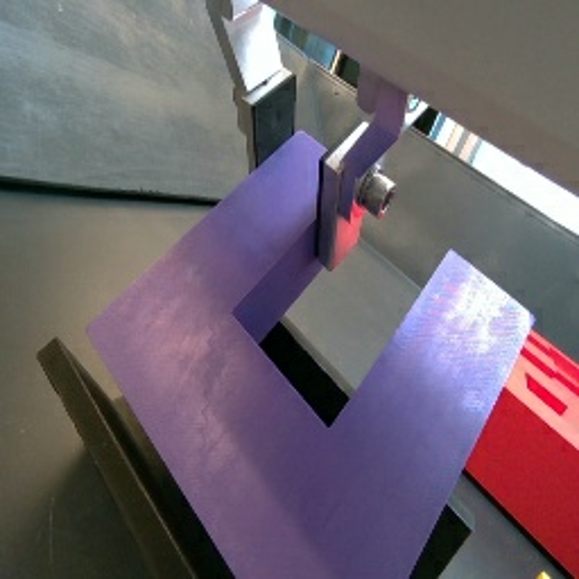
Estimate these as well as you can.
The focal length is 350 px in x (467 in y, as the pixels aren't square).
1. How far is it from the spot at pixel (x=338, y=376) over to the spot at pixel (x=215, y=150) (inches)? Roughly is fine.
11 inches
2. How far are the spot at pixel (x=231, y=111) and the spot at pixel (x=202, y=148) from each other (inches)? Roughly is fine.
3 inches
3. Which is closer to where the photo was taken from, the spot at pixel (x=215, y=107) or the spot at pixel (x=338, y=376)?
The spot at pixel (x=338, y=376)
4. Estimate the camera's range to the spot at pixel (x=202, y=148). Give it in inches. Roughly is fine.
14 inches
5. How distant is the spot at pixel (x=344, y=109) from the spot at pixel (x=215, y=107) (inches)? Roughly is fine.
11 inches
6. For the spot at pixel (x=231, y=111) and the spot at pixel (x=344, y=109), which is farther from the camera?
The spot at pixel (x=344, y=109)
